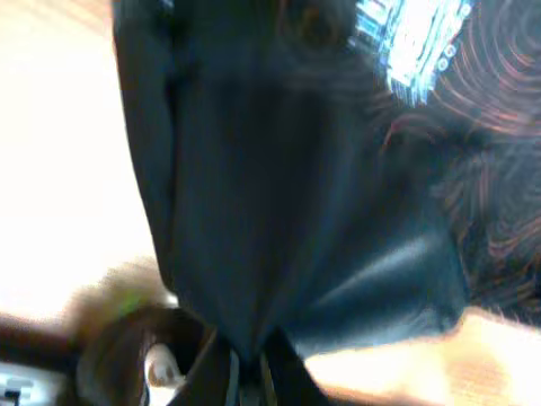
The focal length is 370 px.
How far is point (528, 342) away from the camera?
13.91 inches

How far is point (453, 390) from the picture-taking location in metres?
0.36

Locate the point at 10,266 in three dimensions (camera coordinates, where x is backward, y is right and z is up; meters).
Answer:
(-0.225, -0.168, -0.041)

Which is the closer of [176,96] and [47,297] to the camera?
[176,96]

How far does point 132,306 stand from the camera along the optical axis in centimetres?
25.4

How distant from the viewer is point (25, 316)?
0.24 metres

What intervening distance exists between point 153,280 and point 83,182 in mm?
81

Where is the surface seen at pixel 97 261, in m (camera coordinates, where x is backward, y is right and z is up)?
(-0.236, -0.115, -0.039)

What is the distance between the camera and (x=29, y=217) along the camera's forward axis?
0.708 ft

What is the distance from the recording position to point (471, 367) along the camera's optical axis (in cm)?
35.2

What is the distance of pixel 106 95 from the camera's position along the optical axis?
20.0cm

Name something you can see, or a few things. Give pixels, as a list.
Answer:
- jersey [258, 169]

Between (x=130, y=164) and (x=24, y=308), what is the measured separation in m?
0.13

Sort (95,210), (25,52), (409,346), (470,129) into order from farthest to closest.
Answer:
(409,346) > (470,129) > (95,210) > (25,52)

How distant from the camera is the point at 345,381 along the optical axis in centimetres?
32.5

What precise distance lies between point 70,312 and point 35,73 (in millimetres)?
158

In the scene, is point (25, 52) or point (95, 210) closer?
point (25, 52)

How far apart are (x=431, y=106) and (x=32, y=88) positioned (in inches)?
9.39
